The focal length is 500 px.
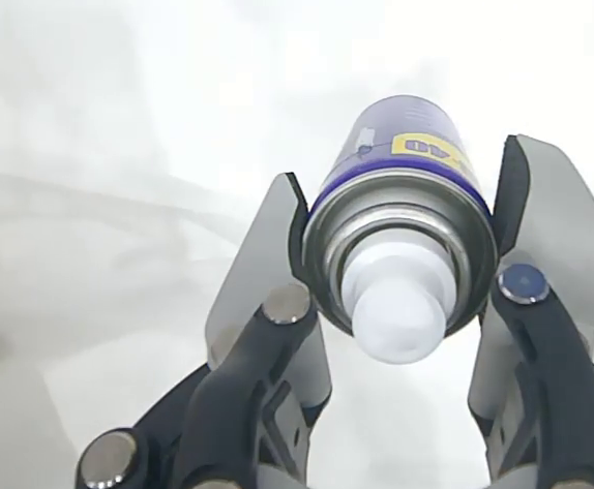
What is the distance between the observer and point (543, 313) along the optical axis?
0.073m

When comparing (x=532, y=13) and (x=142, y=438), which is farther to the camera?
(x=532, y=13)

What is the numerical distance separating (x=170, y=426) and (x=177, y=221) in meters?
0.197

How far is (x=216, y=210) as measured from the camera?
266mm

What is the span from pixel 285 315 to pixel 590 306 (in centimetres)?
5.0

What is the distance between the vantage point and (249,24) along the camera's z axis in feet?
0.741

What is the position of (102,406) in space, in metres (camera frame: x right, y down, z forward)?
(-0.103, 0.086, 0.327)

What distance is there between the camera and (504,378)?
80 millimetres

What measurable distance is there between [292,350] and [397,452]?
24.3 centimetres

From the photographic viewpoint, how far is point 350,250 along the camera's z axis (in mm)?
92

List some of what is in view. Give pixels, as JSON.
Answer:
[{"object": "purple spray can", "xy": [416, 149]}]

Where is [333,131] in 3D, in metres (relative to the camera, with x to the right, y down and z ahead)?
(0.015, -0.052, 0.236)

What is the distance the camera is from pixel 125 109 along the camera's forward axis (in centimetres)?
25.6

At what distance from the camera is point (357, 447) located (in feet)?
0.986

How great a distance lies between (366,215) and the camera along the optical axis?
0.091 meters

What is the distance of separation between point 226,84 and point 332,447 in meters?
0.202

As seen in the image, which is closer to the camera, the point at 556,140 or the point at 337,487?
the point at 556,140

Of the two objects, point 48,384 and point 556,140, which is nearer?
point 556,140
